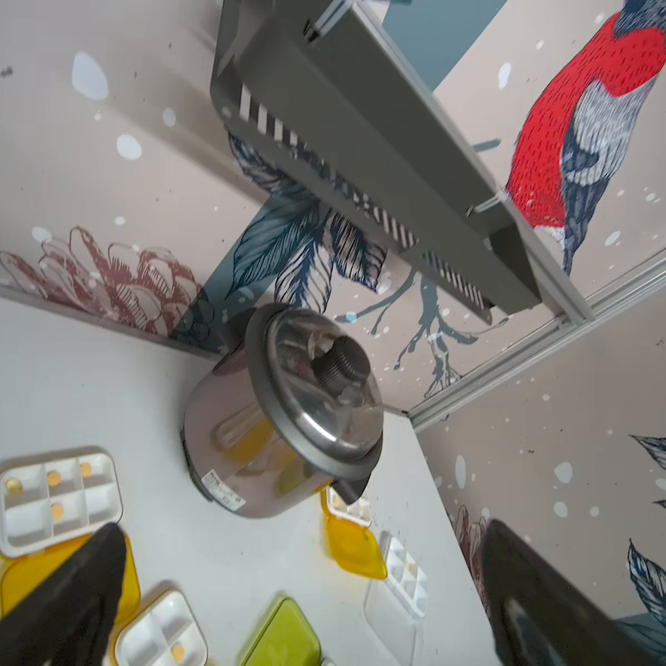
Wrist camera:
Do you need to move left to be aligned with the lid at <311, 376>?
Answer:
no
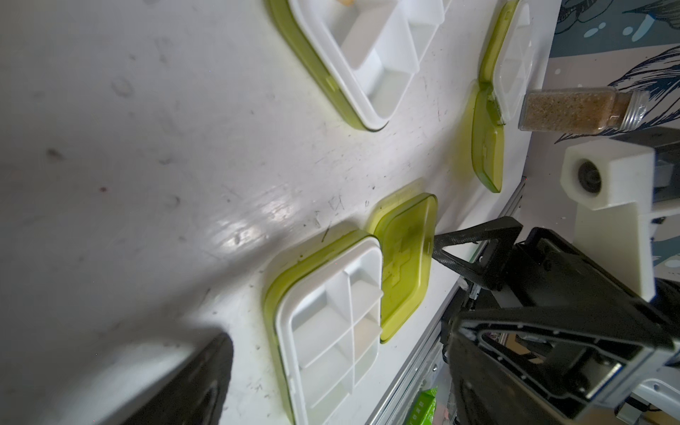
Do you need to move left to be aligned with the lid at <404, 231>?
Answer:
no
